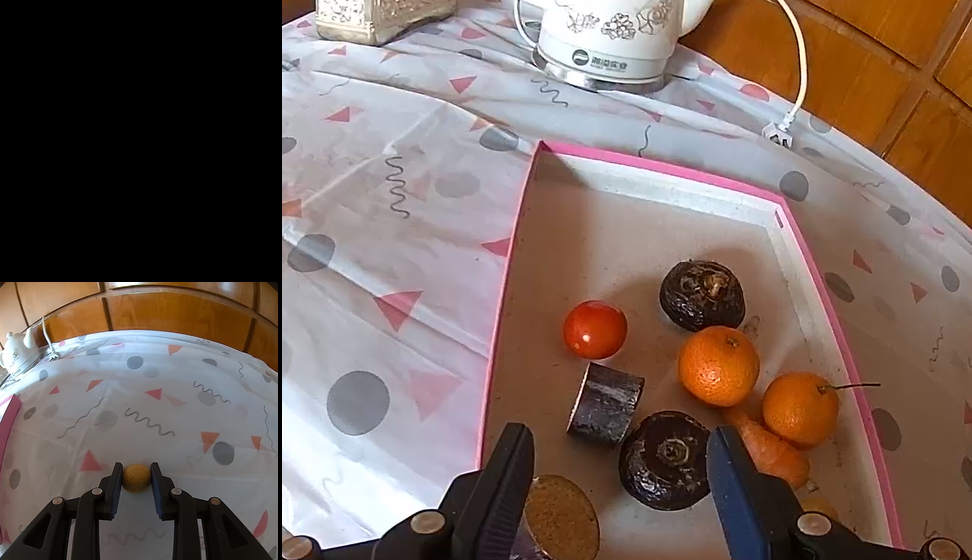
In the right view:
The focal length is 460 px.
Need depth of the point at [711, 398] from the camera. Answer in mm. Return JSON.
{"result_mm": 202}
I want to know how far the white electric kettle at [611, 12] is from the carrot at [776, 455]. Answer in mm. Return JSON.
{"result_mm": 401}
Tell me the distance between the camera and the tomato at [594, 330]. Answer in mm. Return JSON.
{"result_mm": 207}
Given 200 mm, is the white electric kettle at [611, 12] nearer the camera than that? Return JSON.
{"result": false}
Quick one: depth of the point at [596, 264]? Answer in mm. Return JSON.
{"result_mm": 265}
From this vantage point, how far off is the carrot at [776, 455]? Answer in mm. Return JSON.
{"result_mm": 191}
